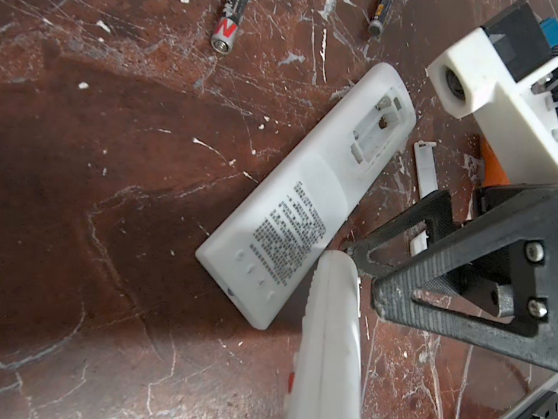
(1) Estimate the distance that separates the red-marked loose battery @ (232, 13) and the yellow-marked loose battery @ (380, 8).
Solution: 13.1cm
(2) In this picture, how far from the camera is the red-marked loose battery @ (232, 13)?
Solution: 20.6cm
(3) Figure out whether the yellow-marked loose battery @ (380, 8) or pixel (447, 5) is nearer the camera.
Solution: the yellow-marked loose battery @ (380, 8)
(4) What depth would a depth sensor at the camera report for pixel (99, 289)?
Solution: 16.7cm
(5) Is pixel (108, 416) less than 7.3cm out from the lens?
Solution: no
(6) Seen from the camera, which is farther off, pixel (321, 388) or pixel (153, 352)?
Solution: pixel (153, 352)
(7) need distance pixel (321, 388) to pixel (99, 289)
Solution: 11.2cm
